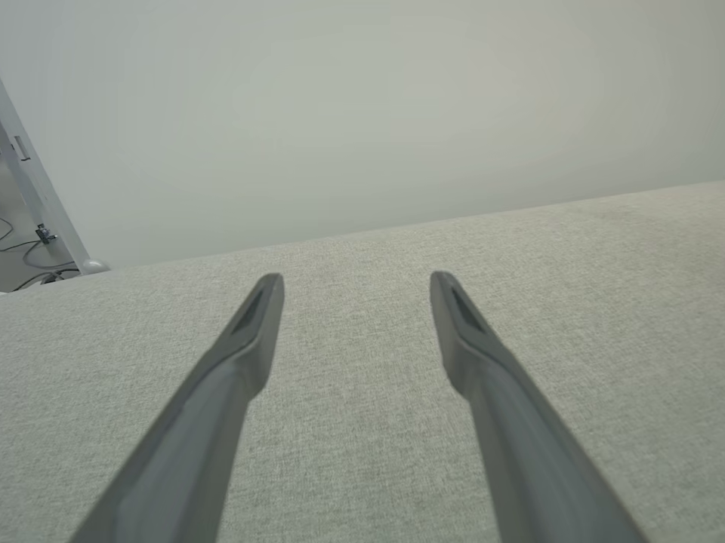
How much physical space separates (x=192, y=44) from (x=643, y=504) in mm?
582

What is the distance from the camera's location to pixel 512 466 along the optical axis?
6.3 cm

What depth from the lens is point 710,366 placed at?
0.637ft

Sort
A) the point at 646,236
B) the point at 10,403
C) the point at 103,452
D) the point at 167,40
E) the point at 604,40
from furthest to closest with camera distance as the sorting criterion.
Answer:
the point at 604,40 > the point at 167,40 > the point at 646,236 > the point at 10,403 > the point at 103,452

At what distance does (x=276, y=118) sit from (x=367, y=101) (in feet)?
0.428

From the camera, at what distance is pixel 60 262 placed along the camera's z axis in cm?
98.7

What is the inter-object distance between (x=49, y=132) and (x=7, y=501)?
49.6 centimetres

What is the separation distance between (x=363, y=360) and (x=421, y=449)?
5.8 centimetres

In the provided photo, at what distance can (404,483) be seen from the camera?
0.512 ft

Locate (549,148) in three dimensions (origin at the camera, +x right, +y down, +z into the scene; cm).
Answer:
(30.1, -19.8, 59.9)

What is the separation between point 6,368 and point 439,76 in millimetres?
562

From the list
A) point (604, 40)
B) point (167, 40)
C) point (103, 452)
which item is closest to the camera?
point (103, 452)

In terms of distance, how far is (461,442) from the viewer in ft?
0.556

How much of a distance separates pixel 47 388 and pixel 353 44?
490mm

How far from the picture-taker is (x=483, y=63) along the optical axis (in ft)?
1.689

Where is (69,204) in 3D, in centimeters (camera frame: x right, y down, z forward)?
(-42.9, -9.8, 50.4)

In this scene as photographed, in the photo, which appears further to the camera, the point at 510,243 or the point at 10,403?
the point at 510,243

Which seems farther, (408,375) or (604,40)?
(604,40)

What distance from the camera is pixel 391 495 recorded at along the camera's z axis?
15.2 centimetres

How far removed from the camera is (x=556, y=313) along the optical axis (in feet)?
0.766

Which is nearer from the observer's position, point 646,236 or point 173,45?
point 646,236

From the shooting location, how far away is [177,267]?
0.316 metres

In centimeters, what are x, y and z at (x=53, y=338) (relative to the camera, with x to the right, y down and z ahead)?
(-21.7, 4.8, 24.4)
